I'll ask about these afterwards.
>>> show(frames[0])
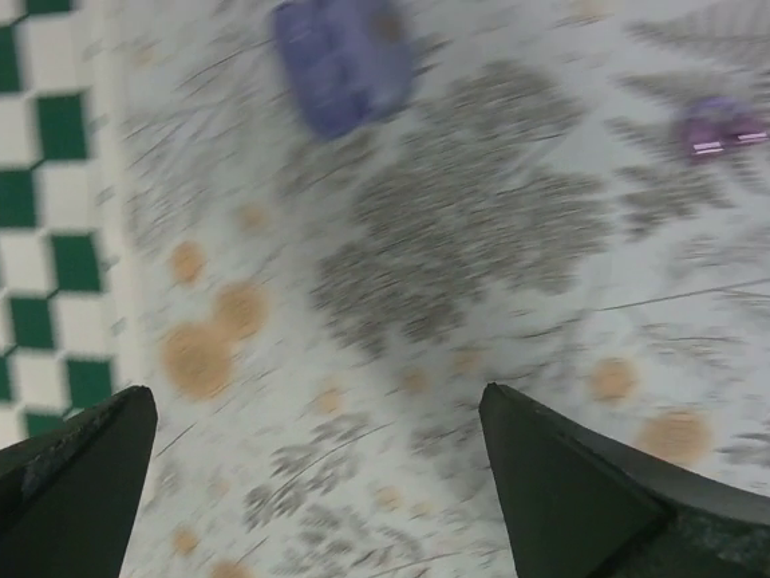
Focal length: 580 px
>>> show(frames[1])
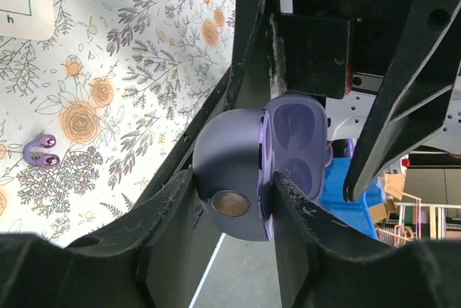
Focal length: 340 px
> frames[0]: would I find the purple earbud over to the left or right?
right
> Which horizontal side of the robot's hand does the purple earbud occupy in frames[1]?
left
